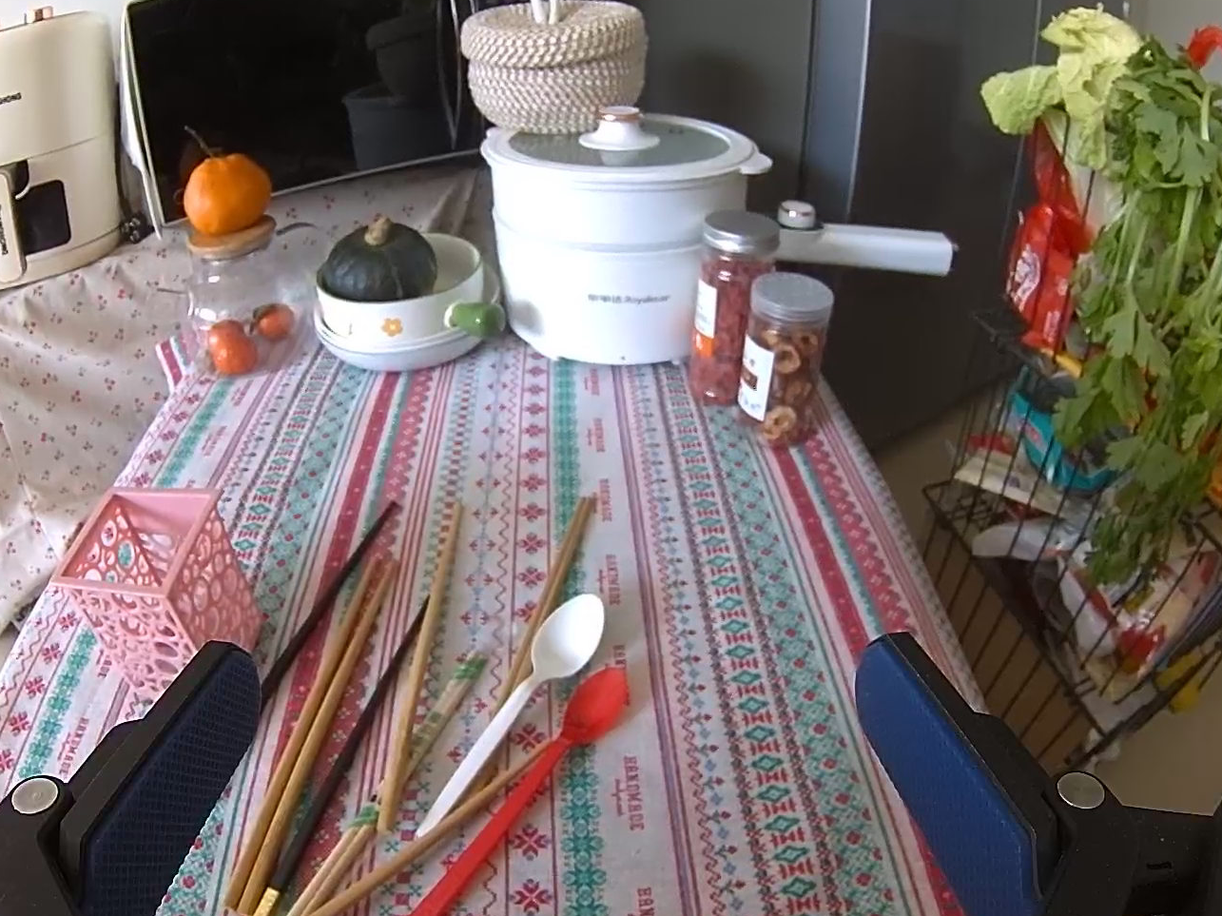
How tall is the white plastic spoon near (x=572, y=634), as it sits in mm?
It stands 16 mm high.
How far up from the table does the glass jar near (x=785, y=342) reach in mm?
It stands 120 mm high.
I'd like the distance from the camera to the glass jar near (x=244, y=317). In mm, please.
I'd say 634 mm.
